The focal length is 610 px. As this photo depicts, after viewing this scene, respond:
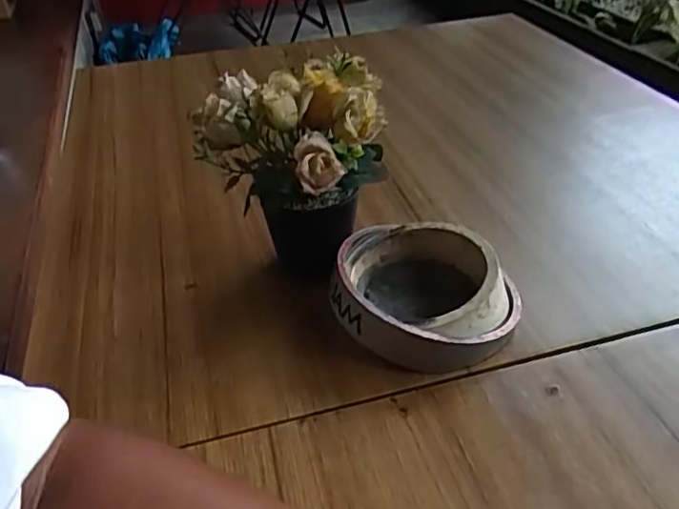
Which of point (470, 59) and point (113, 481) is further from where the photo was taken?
point (470, 59)

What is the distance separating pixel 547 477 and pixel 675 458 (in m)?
0.076

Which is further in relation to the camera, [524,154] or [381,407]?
[524,154]

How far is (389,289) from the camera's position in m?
0.476

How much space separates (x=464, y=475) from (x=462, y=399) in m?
0.057

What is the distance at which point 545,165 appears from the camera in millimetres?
652

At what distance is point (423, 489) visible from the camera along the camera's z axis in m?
0.342

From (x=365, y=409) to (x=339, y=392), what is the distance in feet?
0.068

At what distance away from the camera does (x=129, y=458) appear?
0.280m

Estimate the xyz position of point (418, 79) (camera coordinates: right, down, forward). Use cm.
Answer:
(13.4, -29.9, 104.1)

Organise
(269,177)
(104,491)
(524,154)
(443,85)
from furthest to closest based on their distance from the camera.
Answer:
1. (443,85)
2. (524,154)
3. (269,177)
4. (104,491)

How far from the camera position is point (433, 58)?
42.09 inches

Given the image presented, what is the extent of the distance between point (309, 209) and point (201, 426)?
0.170 metres

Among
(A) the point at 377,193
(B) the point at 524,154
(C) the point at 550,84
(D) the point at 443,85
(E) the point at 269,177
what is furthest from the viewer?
(C) the point at 550,84

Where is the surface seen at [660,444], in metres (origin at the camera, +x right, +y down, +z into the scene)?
(0.189, 0.112, 0.359)

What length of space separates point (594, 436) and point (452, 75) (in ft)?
2.771

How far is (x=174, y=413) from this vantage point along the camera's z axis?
15.23 inches

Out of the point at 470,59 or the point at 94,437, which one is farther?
the point at 470,59

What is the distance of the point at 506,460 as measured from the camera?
1.160 ft

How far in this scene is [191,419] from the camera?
380 mm

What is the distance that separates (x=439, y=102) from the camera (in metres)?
1.058

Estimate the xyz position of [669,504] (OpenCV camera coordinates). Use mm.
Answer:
(178, 135, 328)

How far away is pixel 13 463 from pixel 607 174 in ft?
1.890
